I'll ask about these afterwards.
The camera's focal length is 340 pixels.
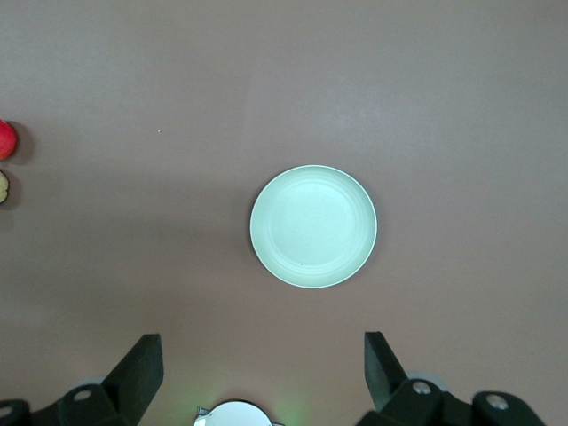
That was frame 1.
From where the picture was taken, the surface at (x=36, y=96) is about 61.3 cm away.
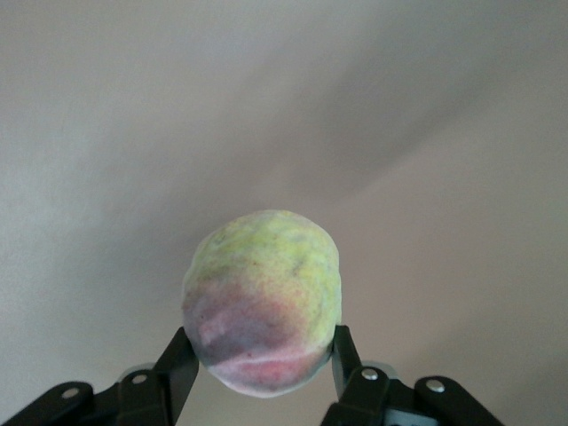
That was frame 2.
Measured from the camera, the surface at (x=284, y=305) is 12.4 cm away.
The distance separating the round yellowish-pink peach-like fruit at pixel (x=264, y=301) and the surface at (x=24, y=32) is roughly 22.1 cm.
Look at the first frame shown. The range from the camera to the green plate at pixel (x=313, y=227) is 62.8 cm.
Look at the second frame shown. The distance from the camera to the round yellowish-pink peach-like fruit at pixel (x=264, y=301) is 12.4 cm.
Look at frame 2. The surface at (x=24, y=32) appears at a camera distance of 20.5 cm.
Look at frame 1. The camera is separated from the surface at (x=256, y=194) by 62.7 cm.
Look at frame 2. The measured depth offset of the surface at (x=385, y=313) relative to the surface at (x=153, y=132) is 9.4 cm.
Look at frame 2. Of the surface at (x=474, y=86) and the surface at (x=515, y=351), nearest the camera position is the surface at (x=474, y=86).
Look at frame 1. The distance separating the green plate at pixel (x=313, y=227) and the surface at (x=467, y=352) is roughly 39.0 cm.
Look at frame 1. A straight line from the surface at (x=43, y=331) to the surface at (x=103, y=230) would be 26.2 cm long.
